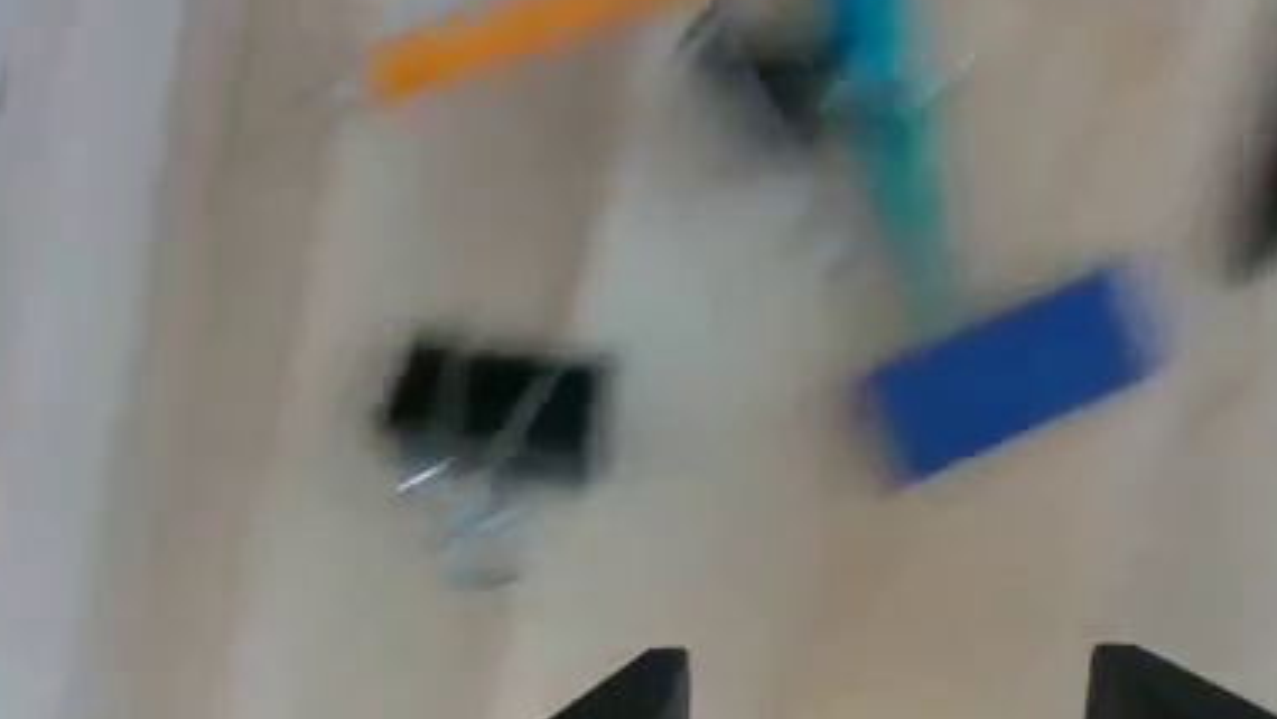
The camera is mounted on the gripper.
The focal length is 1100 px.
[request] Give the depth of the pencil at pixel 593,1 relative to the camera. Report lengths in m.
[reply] 0.160 m.
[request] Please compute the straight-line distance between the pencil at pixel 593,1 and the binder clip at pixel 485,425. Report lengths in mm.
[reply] 65 mm.
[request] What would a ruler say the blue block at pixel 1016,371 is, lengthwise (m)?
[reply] 0.052 m.
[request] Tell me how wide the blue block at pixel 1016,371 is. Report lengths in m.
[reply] 0.019 m.
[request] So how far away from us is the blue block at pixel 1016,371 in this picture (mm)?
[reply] 177 mm.
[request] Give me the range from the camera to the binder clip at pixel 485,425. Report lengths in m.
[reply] 0.170 m.
